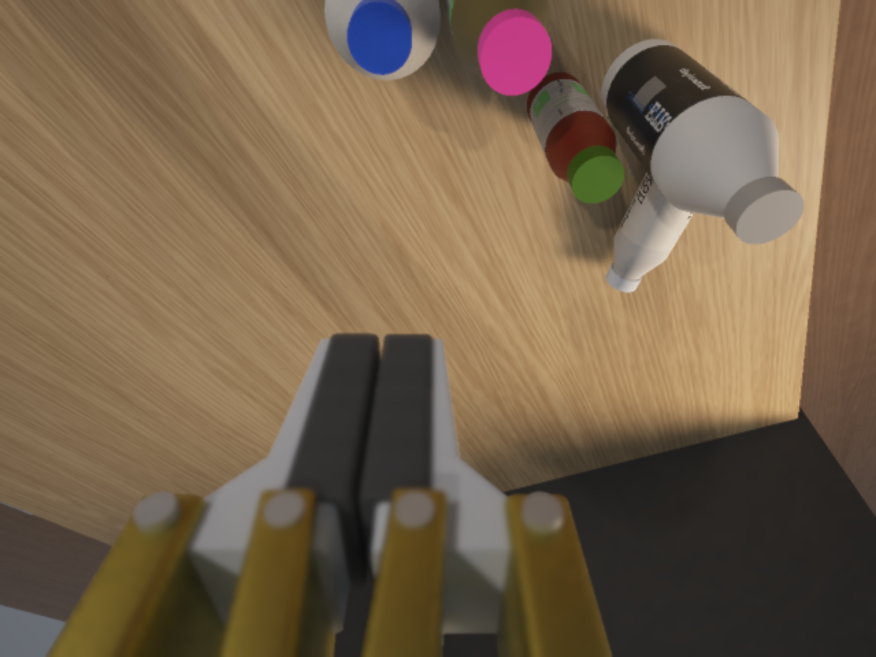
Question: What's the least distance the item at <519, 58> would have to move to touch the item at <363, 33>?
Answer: 5 mm

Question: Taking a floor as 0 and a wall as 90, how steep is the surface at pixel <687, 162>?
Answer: 64°

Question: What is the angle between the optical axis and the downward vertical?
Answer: 45°

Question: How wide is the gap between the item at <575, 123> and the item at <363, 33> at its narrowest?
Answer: 90 mm

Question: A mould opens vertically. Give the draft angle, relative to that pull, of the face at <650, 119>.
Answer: 0°

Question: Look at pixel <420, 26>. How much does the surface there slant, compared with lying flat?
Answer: 56°

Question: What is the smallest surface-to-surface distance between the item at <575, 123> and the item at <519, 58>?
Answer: 51 mm

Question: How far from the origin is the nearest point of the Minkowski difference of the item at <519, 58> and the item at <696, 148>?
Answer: 86 mm

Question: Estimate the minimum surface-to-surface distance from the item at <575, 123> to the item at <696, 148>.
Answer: 13 mm

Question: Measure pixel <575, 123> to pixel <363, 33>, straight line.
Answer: 138 mm

